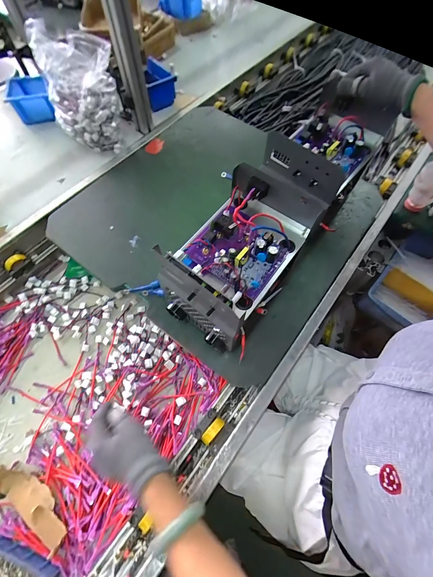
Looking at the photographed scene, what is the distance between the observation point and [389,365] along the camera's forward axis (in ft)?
0.903

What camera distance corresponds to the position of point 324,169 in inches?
16.28

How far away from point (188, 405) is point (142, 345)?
0.491 feet

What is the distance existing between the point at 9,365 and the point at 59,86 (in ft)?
2.045

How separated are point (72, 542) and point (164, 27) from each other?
142.8cm

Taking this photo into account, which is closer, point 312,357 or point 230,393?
point 230,393

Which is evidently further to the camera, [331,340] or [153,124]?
[331,340]

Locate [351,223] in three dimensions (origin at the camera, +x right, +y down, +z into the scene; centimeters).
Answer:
(31.2, -15.1, 61.7)

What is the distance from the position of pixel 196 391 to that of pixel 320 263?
14.29 inches

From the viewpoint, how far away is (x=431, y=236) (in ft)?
2.035

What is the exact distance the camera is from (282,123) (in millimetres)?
834

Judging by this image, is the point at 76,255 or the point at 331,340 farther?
the point at 331,340

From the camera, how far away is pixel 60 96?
60.1 centimetres

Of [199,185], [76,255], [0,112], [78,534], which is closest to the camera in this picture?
[78,534]

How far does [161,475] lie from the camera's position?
34.0 cm

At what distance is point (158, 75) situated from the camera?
763mm

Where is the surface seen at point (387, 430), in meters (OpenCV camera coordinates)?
(0.148, 0.123, 0.232)

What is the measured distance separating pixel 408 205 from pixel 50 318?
838 mm

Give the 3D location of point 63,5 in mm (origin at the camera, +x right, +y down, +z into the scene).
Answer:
(-595, -1100, 1040)

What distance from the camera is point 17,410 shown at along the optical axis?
0.514 meters

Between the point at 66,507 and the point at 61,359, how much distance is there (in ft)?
0.832

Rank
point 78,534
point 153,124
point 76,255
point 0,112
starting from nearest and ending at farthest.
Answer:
point 78,534 → point 76,255 → point 153,124 → point 0,112

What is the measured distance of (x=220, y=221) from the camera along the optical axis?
403mm
